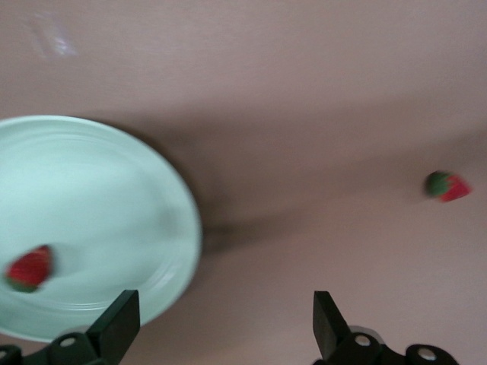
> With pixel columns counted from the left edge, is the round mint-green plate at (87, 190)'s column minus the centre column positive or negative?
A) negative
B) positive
A
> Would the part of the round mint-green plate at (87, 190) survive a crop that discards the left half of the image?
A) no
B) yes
A
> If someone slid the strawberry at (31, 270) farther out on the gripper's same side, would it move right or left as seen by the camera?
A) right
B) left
B
